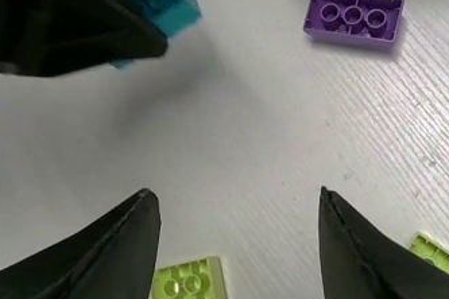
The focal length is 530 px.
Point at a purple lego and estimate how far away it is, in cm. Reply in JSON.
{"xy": [343, 18], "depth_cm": 36.2}
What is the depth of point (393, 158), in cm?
35.4
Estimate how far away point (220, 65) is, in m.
0.405
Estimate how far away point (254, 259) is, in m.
0.371
